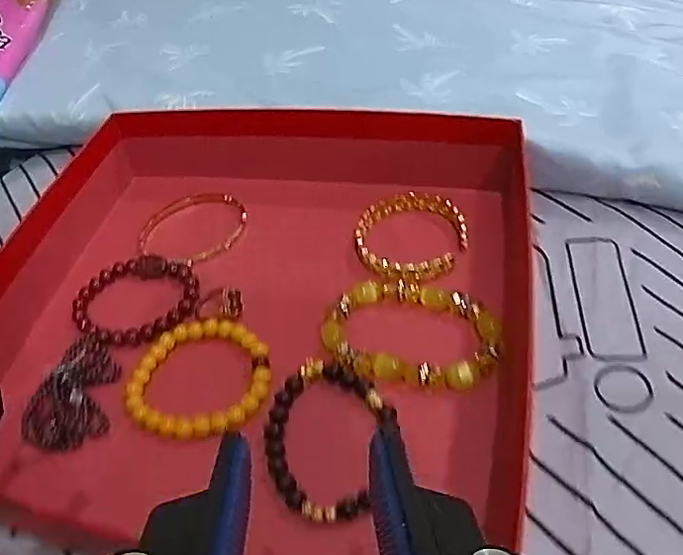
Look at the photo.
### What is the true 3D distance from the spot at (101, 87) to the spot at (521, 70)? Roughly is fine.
0.28 m

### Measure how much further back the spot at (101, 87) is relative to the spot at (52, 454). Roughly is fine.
0.16 m

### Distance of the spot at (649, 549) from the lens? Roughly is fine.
0.19 m

